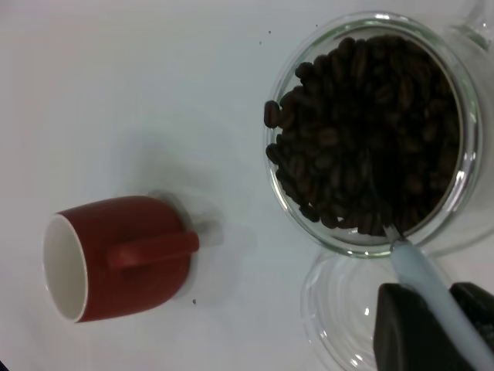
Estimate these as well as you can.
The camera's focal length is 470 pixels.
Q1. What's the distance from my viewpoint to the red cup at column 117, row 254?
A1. It's 31.9cm away.

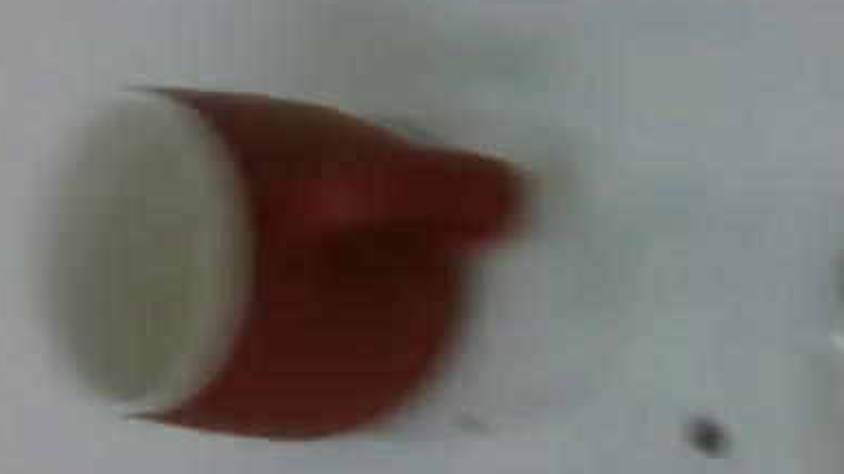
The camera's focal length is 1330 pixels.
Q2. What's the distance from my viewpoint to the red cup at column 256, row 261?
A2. It's 31.0cm away.

